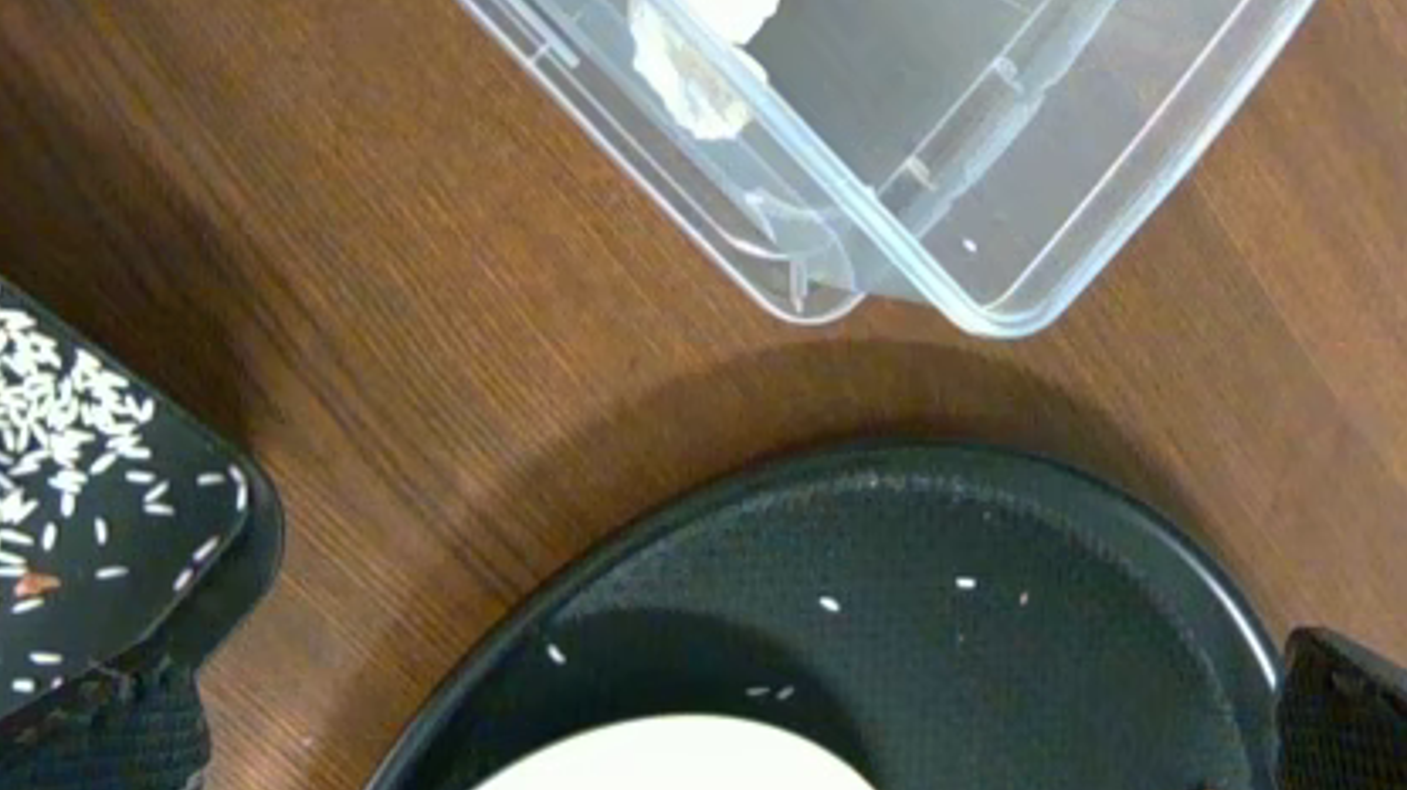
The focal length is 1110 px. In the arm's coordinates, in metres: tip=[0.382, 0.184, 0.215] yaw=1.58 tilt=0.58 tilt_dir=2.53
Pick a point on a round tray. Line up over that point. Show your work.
Round tray: at (927, 605)
Spot straight below the gripper: (454, 431)
Error right in the image ≈ 0.149 m
Error up in the image ≈ -0.061 m
Image right, in the arm's axes = (cos(yaw), sin(yaw)) = (cos(1.58), sin(1.58)) = (-0.009, 1.000)
Image up, in the arm's axes = (-sin(yaw), cos(yaw)) = (-1.000, -0.009)
Move = error right * image right + error up * image up = 0.149 * (-0.009, 1.000) + (-0.061) * (-1.000, -0.009) = (0.060, 0.150) m
Goal = tip + move = (0.382, 0.184) + (0.060, 0.150) = (0.442, 0.334) m
Distance to move = sqrt(0.060^2 + 0.150^2) = 0.162 m
Lined up before the move (within 0.02 m)? 0.162 >= 0.02, so no
